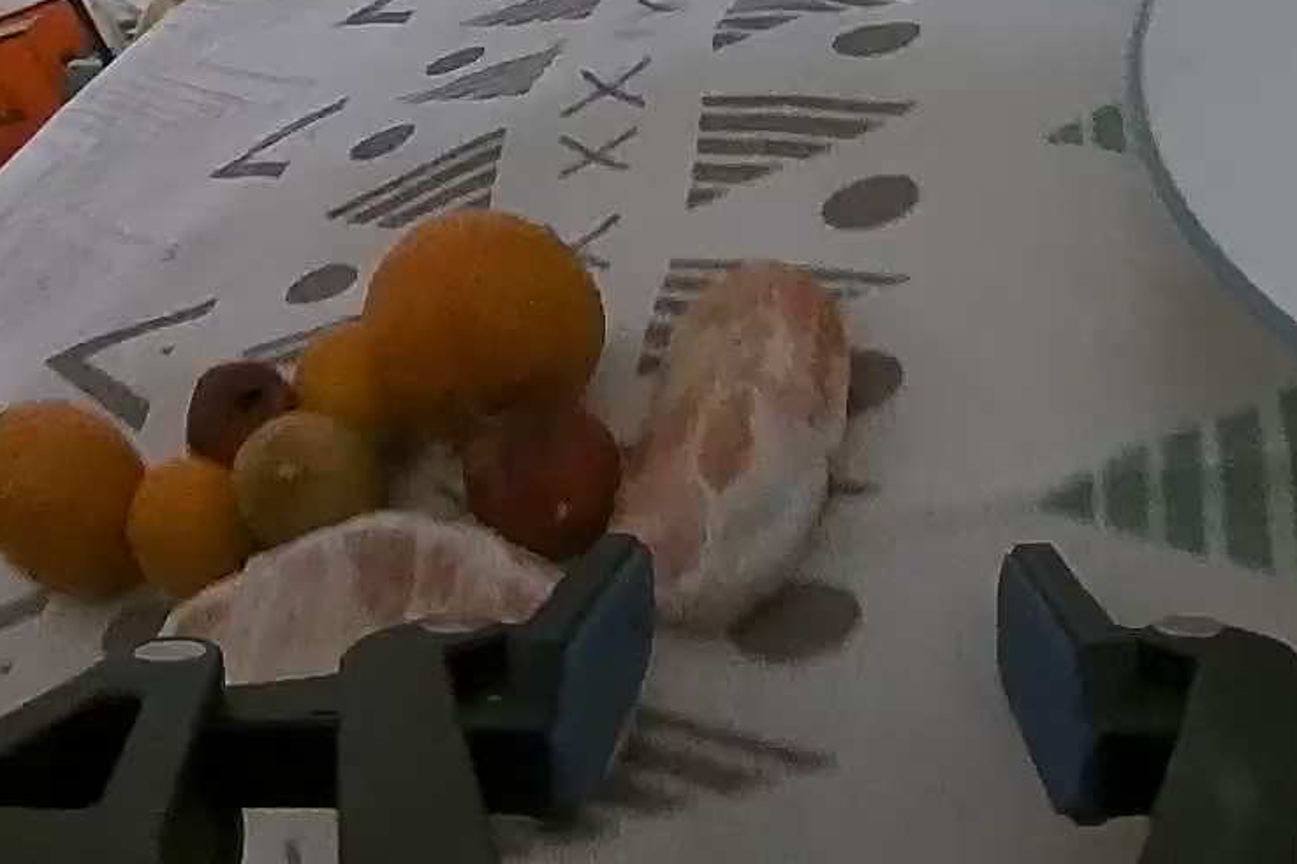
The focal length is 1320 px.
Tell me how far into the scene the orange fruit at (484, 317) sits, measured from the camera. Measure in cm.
About 20.6 cm
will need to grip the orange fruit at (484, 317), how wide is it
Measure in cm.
About 4.0 cm
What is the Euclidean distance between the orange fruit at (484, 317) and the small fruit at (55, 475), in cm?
About 9.1 cm
